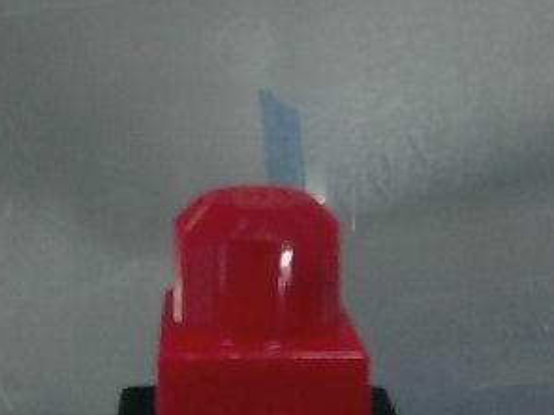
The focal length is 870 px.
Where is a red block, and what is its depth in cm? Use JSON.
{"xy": [261, 370], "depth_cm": 12.9}
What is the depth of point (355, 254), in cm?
22.8
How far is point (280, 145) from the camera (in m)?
0.22
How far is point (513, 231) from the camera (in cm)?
22.9
